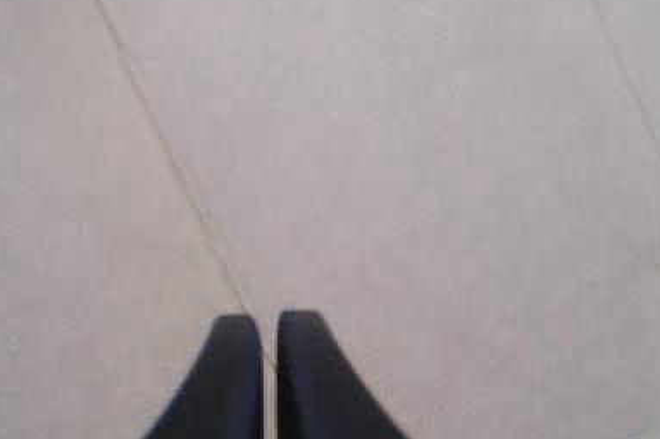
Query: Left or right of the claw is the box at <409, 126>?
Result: Right.
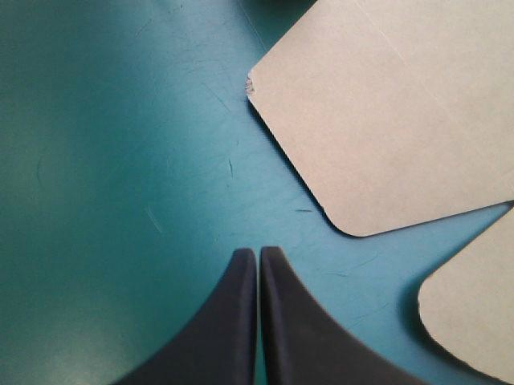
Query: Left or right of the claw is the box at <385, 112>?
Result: Right.
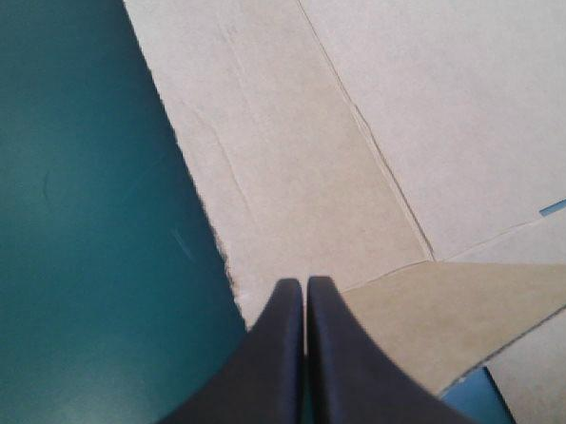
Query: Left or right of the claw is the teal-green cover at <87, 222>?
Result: Left.
